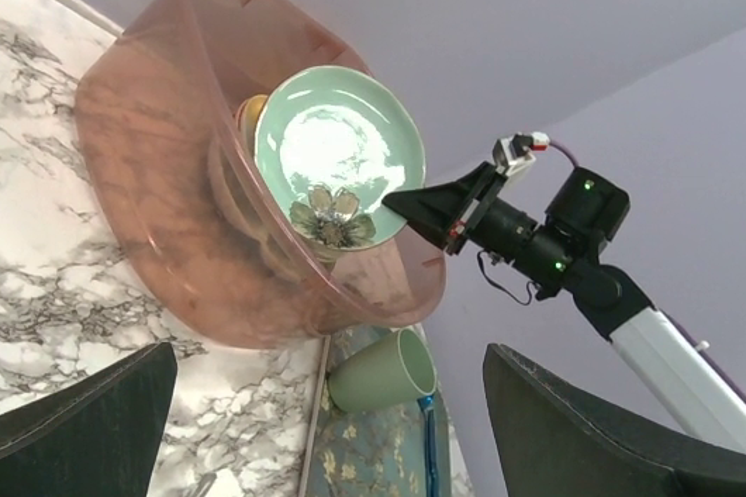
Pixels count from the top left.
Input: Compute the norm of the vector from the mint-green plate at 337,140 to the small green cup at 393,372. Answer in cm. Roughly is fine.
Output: Roughly 26 centimeters.
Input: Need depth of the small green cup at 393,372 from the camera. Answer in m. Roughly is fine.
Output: Roughly 0.57 meters.
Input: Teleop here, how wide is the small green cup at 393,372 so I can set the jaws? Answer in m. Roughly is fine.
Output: Roughly 0.07 meters.
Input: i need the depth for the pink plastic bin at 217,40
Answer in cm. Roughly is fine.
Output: Roughly 53 centimeters.
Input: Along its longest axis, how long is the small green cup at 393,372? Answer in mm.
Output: Roughly 120 millimeters.
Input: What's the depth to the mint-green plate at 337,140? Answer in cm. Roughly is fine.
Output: Roughly 60 centimeters.
